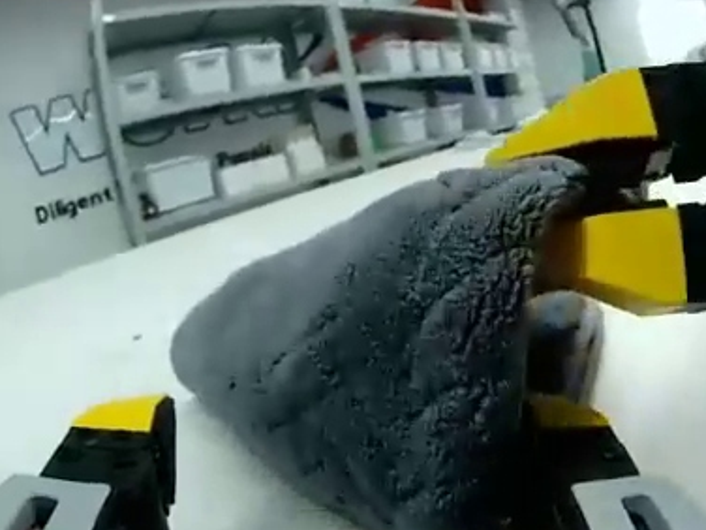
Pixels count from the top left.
The depth at the towel at (383, 358) is 0.10 metres.
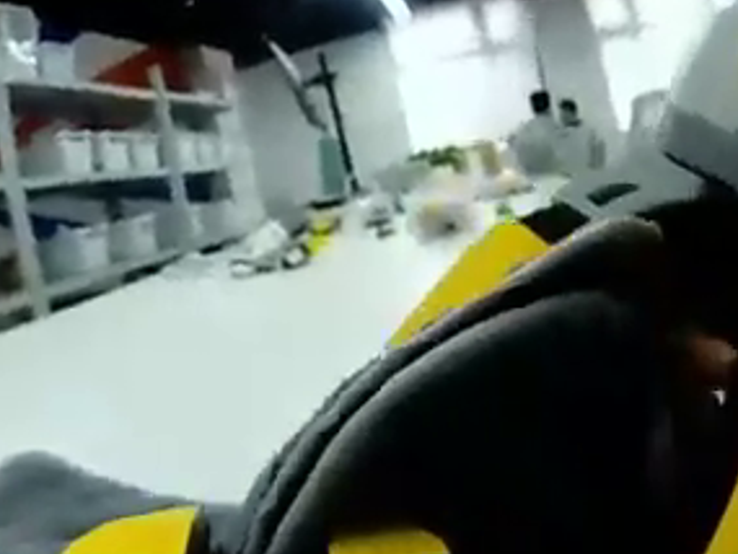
The depth at the surface at (477, 6) is 5.64 metres.
